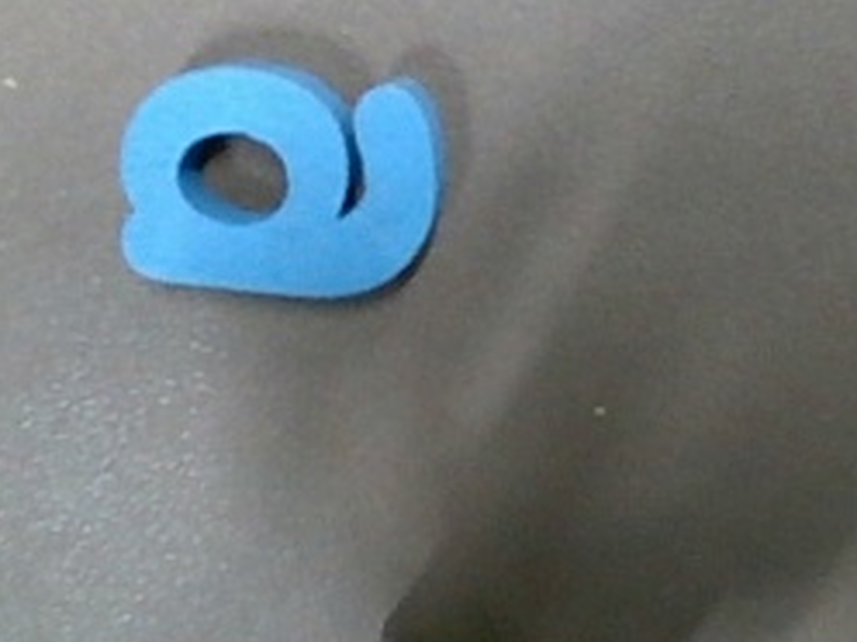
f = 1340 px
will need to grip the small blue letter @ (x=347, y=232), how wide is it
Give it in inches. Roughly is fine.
Approximately 1 in.

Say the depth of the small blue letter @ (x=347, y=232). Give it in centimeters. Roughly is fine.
About 14 cm from the camera.

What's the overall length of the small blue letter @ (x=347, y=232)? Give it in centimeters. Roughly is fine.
Probably 3 cm.

